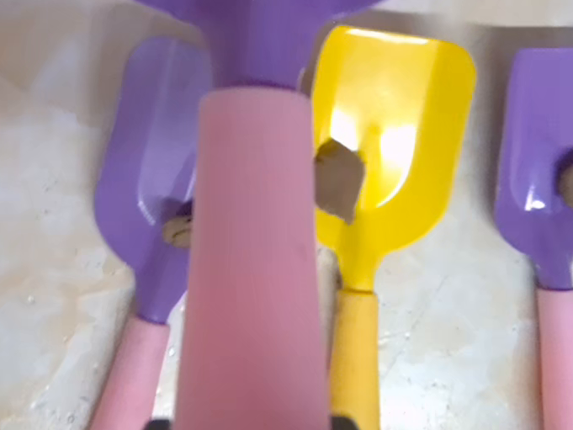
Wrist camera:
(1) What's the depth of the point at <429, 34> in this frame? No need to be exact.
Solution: It's roughly 25 cm from the lens.
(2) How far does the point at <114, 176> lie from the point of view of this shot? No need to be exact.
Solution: Depth: 21 cm.
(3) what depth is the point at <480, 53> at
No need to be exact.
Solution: It's roughly 26 cm from the lens.
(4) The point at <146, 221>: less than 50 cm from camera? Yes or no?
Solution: Yes
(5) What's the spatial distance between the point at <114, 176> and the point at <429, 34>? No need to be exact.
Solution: Around 15 cm.
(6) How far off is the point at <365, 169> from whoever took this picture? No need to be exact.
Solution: It's 24 cm away.
